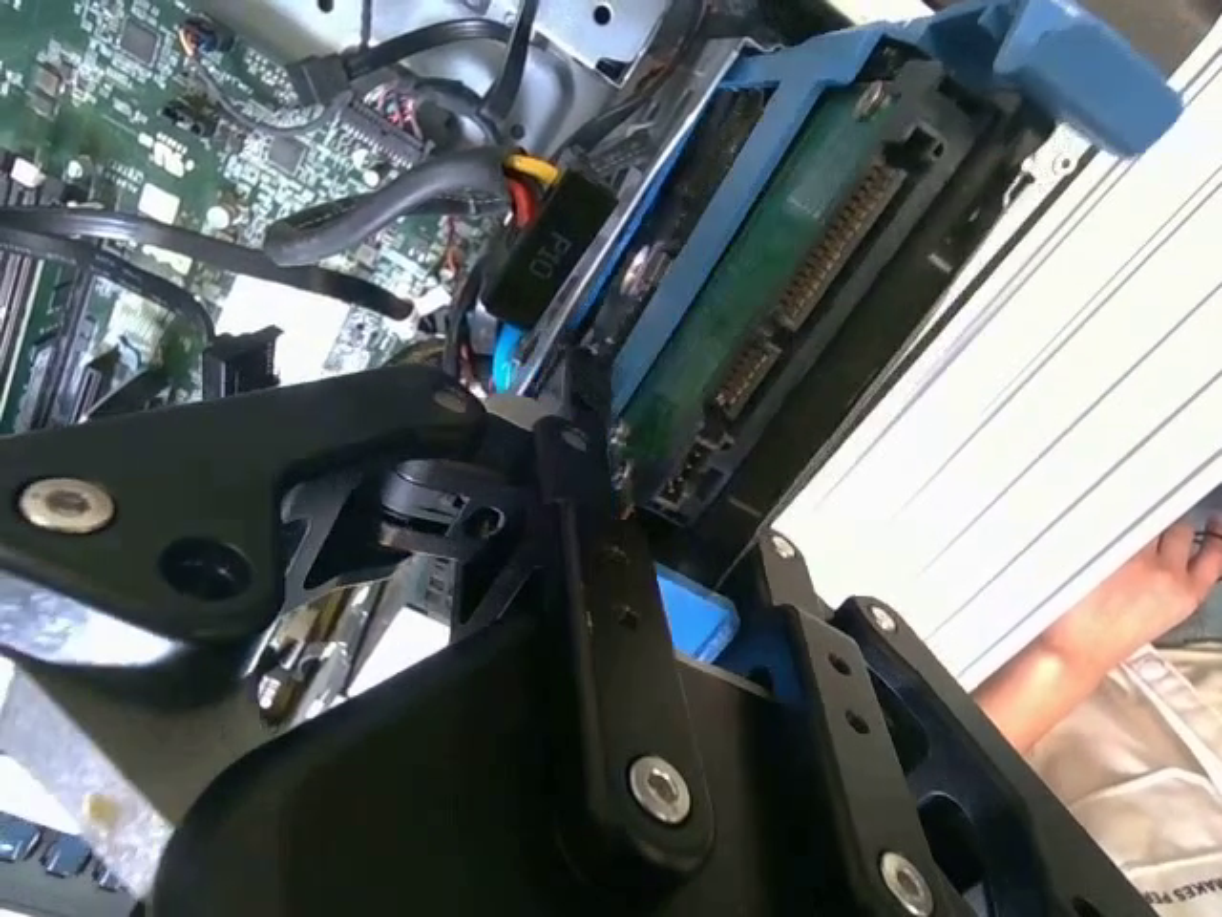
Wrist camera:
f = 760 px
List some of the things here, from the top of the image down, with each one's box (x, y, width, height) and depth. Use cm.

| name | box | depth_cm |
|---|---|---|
| black cable | [481, 0, 57, 124] | 22.1 |
| green motherboard | [0, 0, 483, 432] | 28.0 |
| black cable | [342, 17, 170, 65] | 26.0 |
| black cable | [187, 52, 164, 86] | 27.5 |
| green motherboard | [624, 88, 279, 386] | 10.2 |
| black cable | [0, 206, 414, 115] | 17.8 |
| black cable | [0, 225, 216, 117] | 17.2 |
| black cable | [441, 258, 44, 120] | 24.2 |

